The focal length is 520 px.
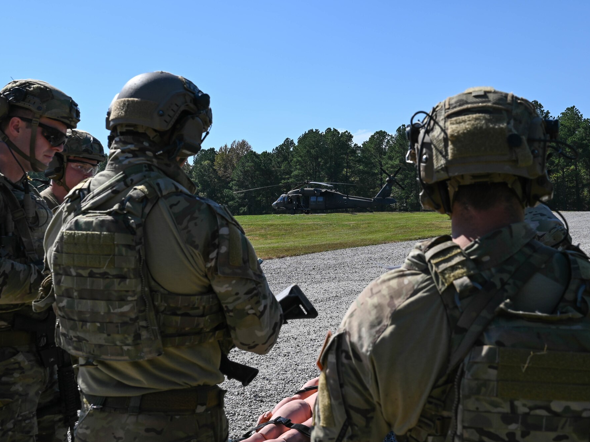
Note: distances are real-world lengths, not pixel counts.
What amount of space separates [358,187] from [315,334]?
228ft

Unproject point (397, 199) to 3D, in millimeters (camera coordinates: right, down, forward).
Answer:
(14288, -3054, 73069)

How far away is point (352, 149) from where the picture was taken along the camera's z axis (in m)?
80.1

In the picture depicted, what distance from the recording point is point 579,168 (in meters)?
64.7

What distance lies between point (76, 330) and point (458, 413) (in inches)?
67.4

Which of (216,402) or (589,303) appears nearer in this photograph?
(589,303)

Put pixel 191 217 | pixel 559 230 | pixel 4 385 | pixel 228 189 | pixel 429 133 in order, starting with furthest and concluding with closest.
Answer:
pixel 228 189 > pixel 559 230 > pixel 4 385 > pixel 191 217 > pixel 429 133

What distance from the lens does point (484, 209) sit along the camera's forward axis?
1.66 m

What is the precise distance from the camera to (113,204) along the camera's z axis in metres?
2.36

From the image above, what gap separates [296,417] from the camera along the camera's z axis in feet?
12.7

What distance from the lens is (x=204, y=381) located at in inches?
93.7

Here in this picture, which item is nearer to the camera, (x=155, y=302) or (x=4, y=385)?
(x=155, y=302)

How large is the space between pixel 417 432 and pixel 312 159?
7820 cm

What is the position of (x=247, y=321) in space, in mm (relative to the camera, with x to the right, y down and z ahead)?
(-211, 451, 2339)

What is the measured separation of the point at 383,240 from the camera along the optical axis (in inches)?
795

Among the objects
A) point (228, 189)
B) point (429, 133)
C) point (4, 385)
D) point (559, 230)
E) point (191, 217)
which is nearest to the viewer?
point (429, 133)

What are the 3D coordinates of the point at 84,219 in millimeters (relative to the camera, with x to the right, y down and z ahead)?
(-943, -9, 2334)

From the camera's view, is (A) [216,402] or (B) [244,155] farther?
(B) [244,155]

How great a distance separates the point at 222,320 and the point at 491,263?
4.24 ft

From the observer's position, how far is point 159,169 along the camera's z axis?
246 cm

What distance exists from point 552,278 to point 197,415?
1.61 meters

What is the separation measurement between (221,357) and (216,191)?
240ft

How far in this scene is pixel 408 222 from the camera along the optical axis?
96.3ft
